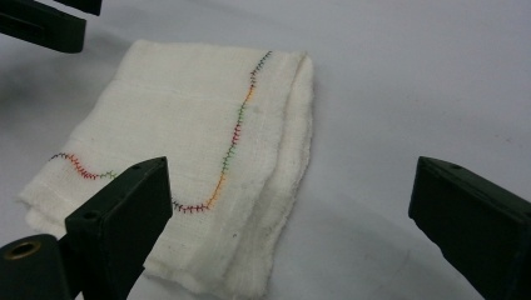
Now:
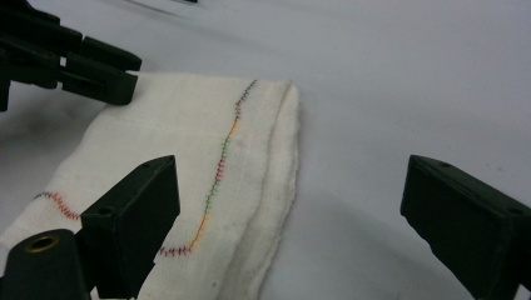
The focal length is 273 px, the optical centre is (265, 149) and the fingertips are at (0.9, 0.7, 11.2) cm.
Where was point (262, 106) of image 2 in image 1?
[277, 76]
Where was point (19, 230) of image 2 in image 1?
[38, 187]
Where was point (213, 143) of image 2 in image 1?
[229, 109]
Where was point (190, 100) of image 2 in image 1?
[206, 69]
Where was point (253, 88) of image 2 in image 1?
[268, 58]
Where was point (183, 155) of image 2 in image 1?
[200, 119]
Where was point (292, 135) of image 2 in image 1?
[307, 103]
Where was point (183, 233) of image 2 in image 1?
[201, 191]
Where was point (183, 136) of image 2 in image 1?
[199, 102]
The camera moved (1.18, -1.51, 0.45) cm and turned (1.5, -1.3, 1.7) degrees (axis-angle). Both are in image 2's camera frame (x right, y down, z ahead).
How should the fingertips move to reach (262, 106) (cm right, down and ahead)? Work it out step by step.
In image 1: (277, 76)
Lens distortion: small
With the camera's turn undone = (277, 76) rotated by (-1.5, 1.3, -1.7) degrees = (281, 83)
Shift in y = 83 - 106 = -23 px
Pixels from centre = 83 - 149 = -66 px
Depth = (focal length * move down - pixels from centre * move ahead) / shift = (273 * (-1.51) - (-66) * 0.45) / (-23) = (-412.23 - (-29.7)) / (-23) = -382.53 / (-23) = 16.6 cm
Right of the camera = (x - centre x) * depth / focal length = (262 - 265) * 16.6 / 273 = -0.2 cm
Down from the camera = (y - centre y) * depth / focal length = (106 - 149) * 16.6 / 273 = -2.6 cm
From the fingertips = (right, down, depth) - fingertips = (-0.2, -2.6, 16.6) - (0.9, 0.7, 11.2) = (-1.1, -3.3, 5.4) cm
Would the fingertips close on that exact spot? no
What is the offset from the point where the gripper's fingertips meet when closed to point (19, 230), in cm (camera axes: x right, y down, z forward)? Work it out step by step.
In image 1: (38, 187)
Lens distortion: small
With the camera's turn undone = (38, 187) rotated by (-1.5, 1.3, -1.7) degrees = (49, 200)
Shift in x = 49 - 19 = 30 px
Pixels from centre = 49 - 265 = -216 px
Depth = (focal length * move right - pixels from centre * move ahead) / shift = (273 * 1.18 - (-216) * 0.45) / 30 = (322.14 - (-97.2)) / 30 = 419.34 / 30 = 14.0 cm
Right of the camera = (x - centre x) * depth / focal length = (19 - 265) * 14.0 / 273 = -12.6 cm
Down from the camera = (y - centre y) * depth / focal length = (230 - 149) * 14.0 / 273 = 4.2 cm
From the fingertips = (right, down, depth) - fingertips = (-12.6, 4.2, 14.0) - (0.9, 0.7, 11.2) = (-13.5, 3.5, 2.8) cm
Would the fingertips close on that exact spot? no
